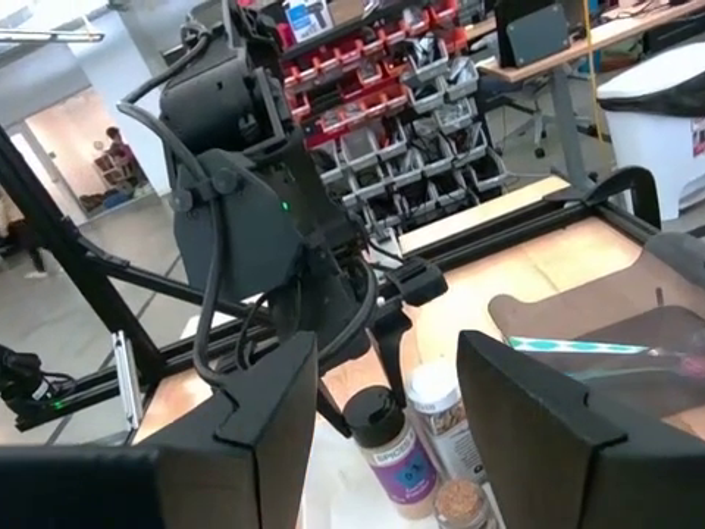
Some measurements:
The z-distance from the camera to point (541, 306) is 48.7 centimetres.
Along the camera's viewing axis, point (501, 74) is 214.8 centimetres out.
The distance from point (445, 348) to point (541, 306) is 13.1 centimetres.
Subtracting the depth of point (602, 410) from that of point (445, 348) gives 50.5 centimetres.
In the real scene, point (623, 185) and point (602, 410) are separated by 71.3 centimetres, point to point.
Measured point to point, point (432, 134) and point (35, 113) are 440.6 centimetres apart.
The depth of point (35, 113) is 468.3 centimetres.
